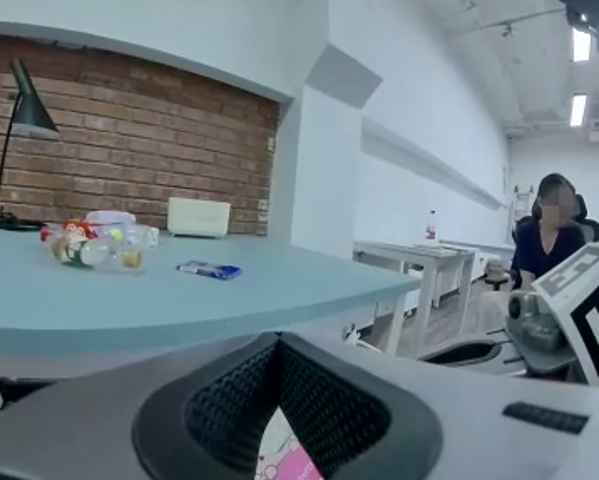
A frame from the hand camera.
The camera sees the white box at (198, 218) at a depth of 0.78 metres.
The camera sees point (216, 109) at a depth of 0.95 metres.
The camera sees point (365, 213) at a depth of 1.65 metres.
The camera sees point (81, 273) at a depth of 0.29 metres.
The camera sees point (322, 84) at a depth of 1.03 metres.
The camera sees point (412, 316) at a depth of 2.29 metres.
